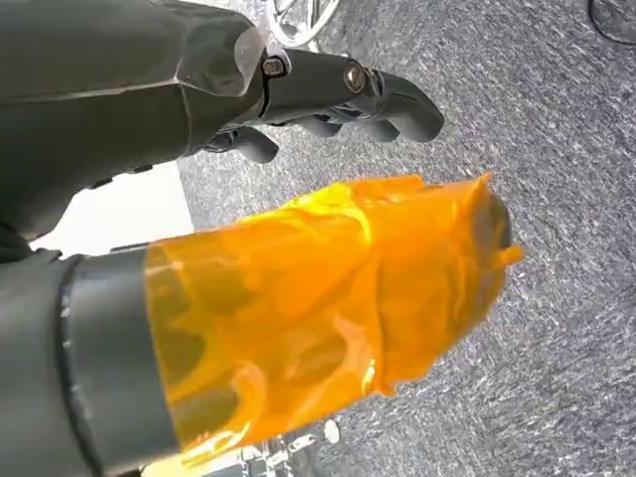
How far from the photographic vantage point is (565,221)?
0.540m

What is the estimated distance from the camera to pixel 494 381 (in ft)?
2.068

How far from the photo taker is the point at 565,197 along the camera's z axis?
0.539 meters

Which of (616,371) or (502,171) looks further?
(502,171)

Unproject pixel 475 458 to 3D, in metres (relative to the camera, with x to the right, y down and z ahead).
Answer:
(0.245, 0.342, 0.649)

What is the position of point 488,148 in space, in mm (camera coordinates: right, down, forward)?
(255, -135, 630)

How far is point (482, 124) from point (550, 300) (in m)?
0.274

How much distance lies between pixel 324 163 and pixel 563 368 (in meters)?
0.616

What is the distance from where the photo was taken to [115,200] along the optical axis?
154.2 centimetres

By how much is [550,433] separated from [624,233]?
284 millimetres

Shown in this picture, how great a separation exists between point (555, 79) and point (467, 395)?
47.7 cm

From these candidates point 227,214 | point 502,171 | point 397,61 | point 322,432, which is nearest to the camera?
point 502,171

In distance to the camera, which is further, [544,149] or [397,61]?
[397,61]

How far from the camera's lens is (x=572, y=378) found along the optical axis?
538 millimetres

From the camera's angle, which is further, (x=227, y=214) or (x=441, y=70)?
(x=227, y=214)

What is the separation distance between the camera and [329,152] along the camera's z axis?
94.4 centimetres

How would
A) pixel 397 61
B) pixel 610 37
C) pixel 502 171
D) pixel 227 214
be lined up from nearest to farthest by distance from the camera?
pixel 610 37 → pixel 502 171 → pixel 397 61 → pixel 227 214

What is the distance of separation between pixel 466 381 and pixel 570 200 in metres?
0.320

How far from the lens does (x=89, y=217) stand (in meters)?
1.445

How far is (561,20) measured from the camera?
53.4 centimetres

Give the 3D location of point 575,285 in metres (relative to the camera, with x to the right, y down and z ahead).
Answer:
(0.330, 0.060, 0.532)

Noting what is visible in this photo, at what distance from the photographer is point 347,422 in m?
0.901

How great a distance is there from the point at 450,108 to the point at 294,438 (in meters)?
0.818
